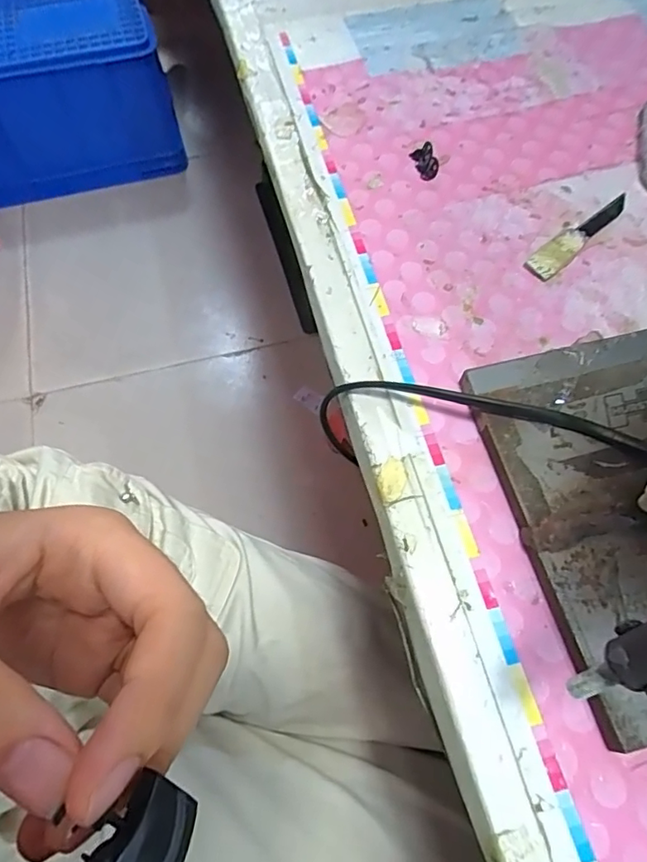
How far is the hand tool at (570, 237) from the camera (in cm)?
28.8
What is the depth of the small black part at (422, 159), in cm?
30.5
